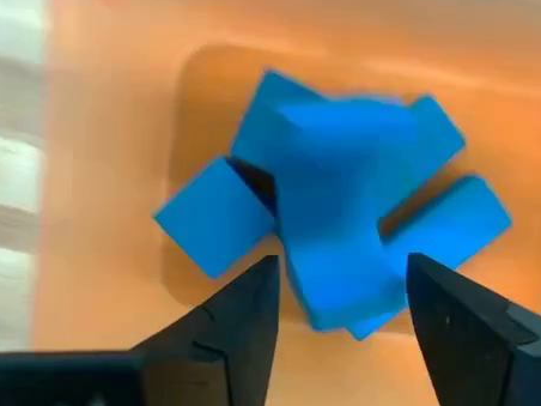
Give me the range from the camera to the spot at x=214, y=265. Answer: I'd say 128mm.
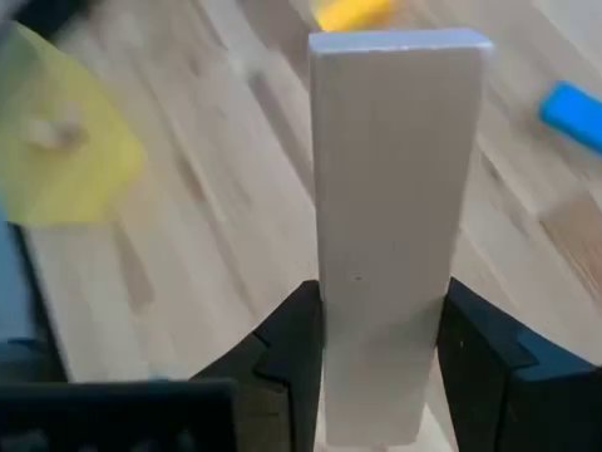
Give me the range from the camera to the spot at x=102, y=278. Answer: I'd say 435mm.
